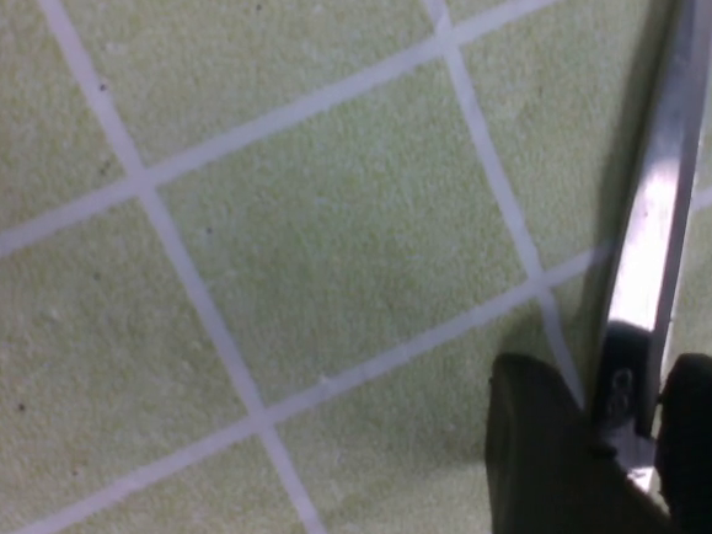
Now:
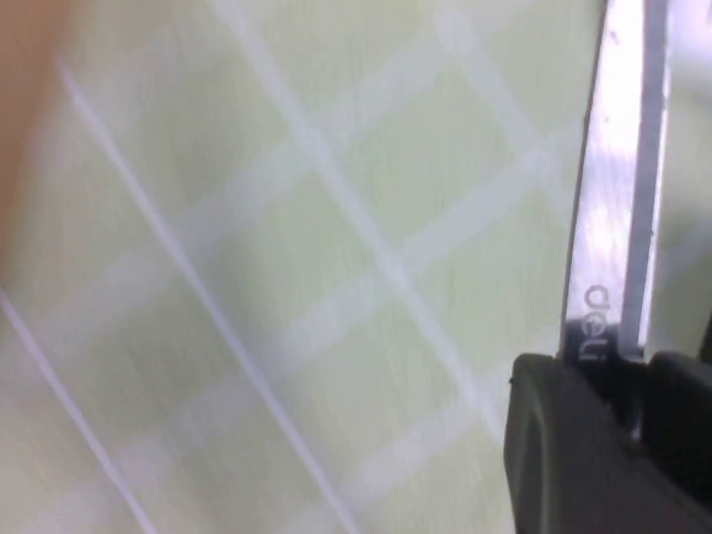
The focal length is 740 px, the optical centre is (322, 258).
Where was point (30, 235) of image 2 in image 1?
out of view
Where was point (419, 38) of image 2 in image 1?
out of view
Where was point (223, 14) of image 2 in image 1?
out of view
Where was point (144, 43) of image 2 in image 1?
out of view
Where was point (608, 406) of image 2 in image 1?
on the gripper
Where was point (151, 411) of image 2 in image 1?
out of view
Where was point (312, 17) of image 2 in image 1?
out of view
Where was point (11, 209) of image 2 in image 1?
out of view
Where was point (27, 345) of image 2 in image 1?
out of view
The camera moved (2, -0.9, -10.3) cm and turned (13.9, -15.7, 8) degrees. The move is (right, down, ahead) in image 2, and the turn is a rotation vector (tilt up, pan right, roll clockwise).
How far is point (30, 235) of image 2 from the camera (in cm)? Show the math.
Match in image 1: out of view, so can't triangulate
Depth ≈ 22.3 cm
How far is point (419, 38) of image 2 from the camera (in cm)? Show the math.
Match in image 1: out of view, so can't triangulate
Depth ≈ 20.7 cm
